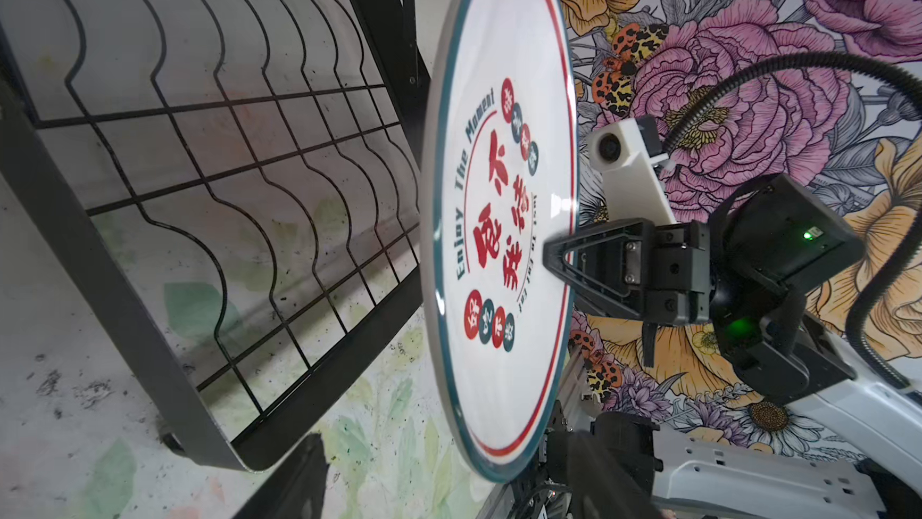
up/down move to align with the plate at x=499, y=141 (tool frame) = up by 5.7 cm
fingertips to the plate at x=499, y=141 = 11.8 cm
